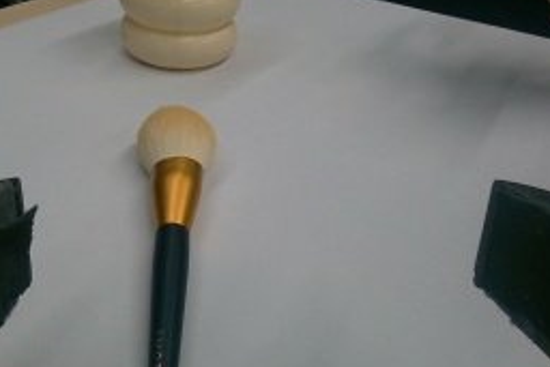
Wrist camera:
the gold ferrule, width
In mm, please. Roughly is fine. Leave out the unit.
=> 24
